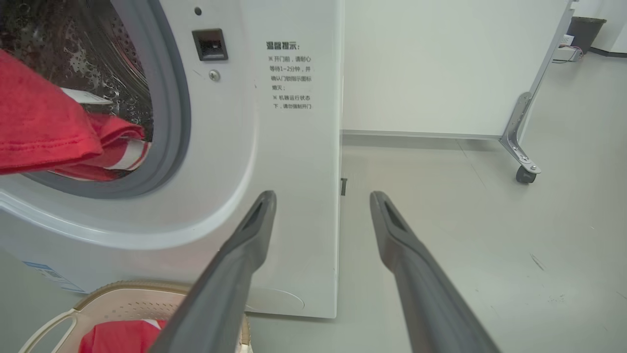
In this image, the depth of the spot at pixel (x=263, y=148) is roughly 19.1cm.
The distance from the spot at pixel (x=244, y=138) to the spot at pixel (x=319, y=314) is 32.3cm.
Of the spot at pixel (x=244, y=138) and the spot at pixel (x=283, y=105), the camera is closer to the spot at pixel (x=283, y=105).
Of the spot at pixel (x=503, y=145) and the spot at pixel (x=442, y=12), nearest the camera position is the spot at pixel (x=442, y=12).
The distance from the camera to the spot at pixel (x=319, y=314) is 38.8cm.
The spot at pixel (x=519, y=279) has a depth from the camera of 46.9cm.
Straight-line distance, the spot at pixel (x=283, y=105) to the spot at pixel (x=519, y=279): 59.2cm.
